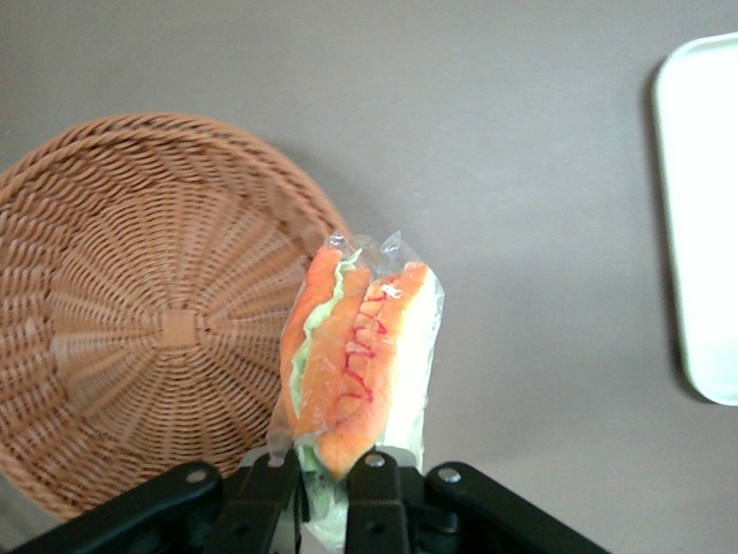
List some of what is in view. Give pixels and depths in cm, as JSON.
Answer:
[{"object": "round reddish-brown basket", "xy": [140, 323], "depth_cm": 33.3}, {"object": "cream-beige tray", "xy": [702, 209], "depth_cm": 32.8}, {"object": "sandwich", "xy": [359, 359], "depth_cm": 13.9}]

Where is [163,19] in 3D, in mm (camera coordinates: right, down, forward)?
(-157, -198, 334)

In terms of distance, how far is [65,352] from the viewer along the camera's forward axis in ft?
1.11

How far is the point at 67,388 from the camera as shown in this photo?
34.2 cm

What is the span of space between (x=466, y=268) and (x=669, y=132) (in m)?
0.18

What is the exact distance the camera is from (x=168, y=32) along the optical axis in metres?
0.33

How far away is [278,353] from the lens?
33.2 centimetres

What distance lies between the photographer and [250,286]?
0.33 metres

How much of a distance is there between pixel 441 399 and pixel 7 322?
0.32 m

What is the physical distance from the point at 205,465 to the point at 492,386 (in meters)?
0.27

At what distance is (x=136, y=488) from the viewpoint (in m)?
0.10

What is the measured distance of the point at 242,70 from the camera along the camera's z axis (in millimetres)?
334

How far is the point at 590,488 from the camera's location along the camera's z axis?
1.144ft

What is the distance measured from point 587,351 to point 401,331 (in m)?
0.25

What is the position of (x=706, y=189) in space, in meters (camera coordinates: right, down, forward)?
(0.246, -0.069, 0.327)
